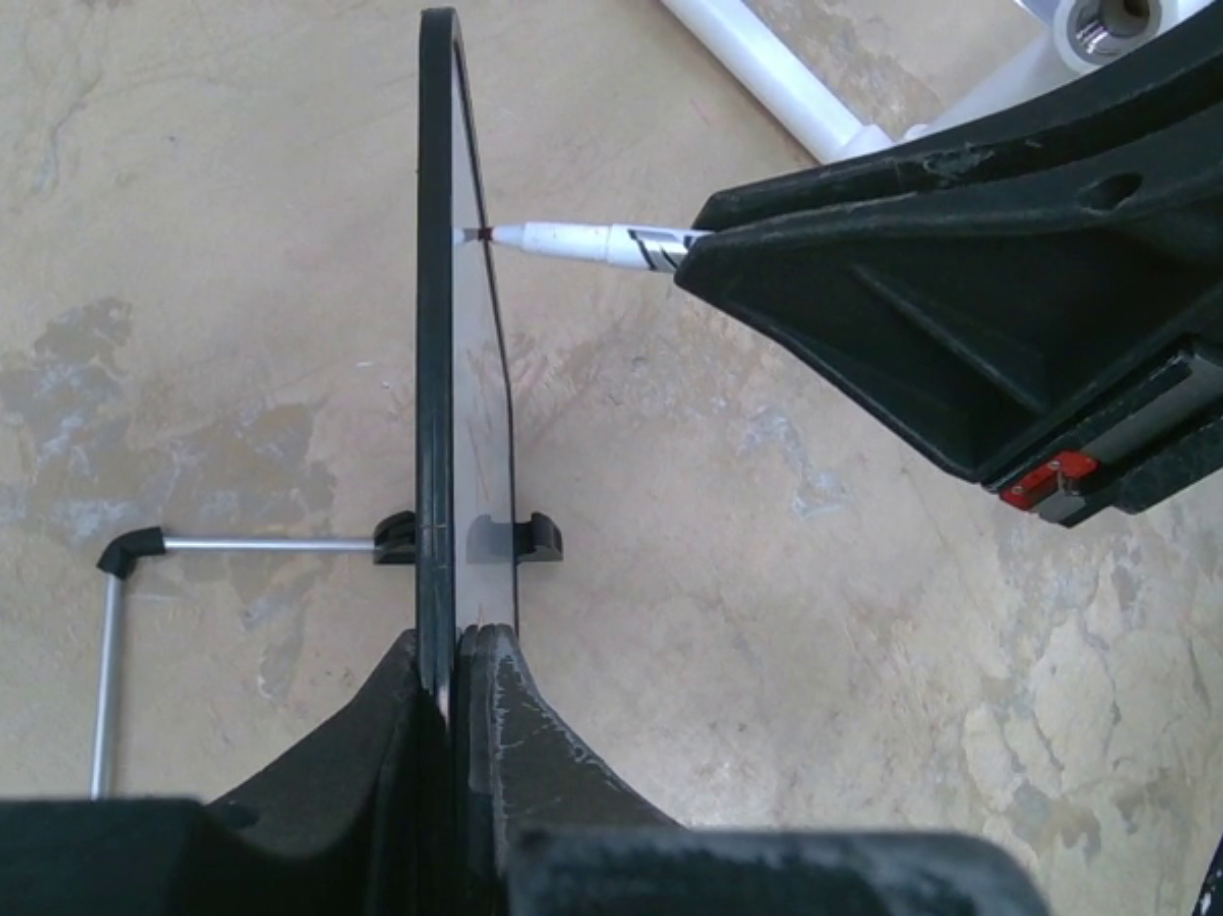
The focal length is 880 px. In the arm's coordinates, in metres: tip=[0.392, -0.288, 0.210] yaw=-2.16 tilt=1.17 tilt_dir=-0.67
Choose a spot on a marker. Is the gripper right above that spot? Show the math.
Marker: at (578, 243)
Where the gripper would land: (392, 719)
Offset right in the picture: about 0.029 m
Offset up in the picture: about 0.097 m
Picture right, in the arm's axes = (cos(yaw), sin(yaw)) = (cos(-2.16), sin(-2.16)) = (-0.556, -0.831)
Picture up, in the arm's axes = (-sin(yaw), cos(yaw)) = (0.831, -0.556)
Move = offset right * picture right + offset up * picture up = 0.029 * (-0.556, -0.831) + 0.097 * (0.831, -0.556) = (0.064, -0.078) m
Goal = tip + move = (0.392, -0.288) + (0.064, -0.078) = (0.456, -0.366) m
Distance to move = sqrt(0.064^2 + (-0.078)^2) = 0.101 m
Lined up (within 0.02 m)? 0.101 >= 0.02, so no
